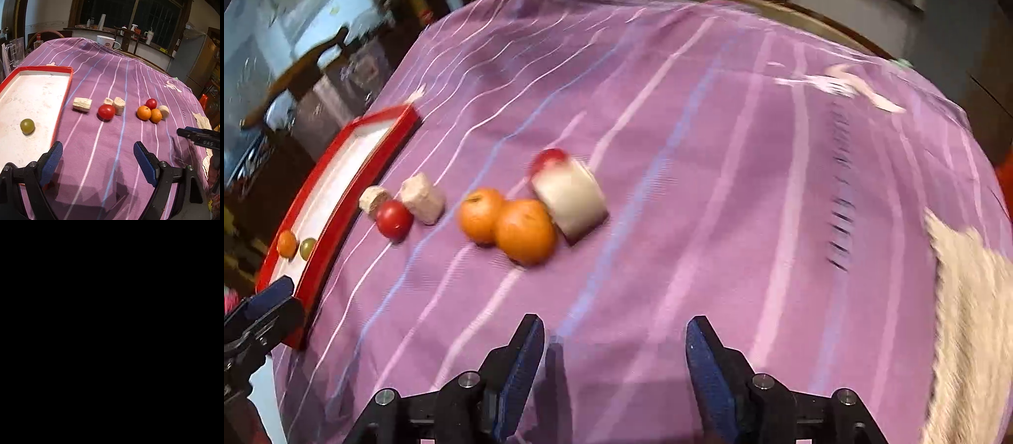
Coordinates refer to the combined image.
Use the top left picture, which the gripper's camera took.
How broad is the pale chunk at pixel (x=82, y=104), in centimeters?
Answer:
3.7 cm or so.
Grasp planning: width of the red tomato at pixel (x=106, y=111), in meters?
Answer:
Close to 0.032 m.
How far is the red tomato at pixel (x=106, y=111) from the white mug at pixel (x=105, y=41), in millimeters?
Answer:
Roughly 463 mm in a straight line.
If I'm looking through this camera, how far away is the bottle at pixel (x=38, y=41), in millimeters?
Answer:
Somewhere near 442 mm.
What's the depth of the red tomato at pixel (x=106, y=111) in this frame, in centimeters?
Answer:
Looks like 19.6 cm.
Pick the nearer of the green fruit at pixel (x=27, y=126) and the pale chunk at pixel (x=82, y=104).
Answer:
The green fruit, it seems.
